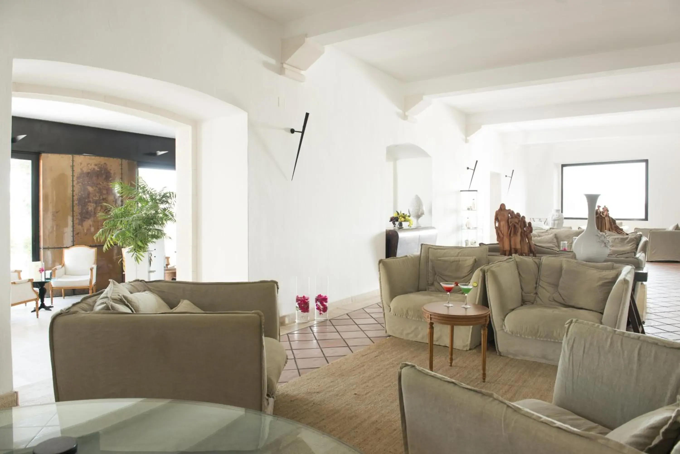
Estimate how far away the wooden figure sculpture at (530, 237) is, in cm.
498.8
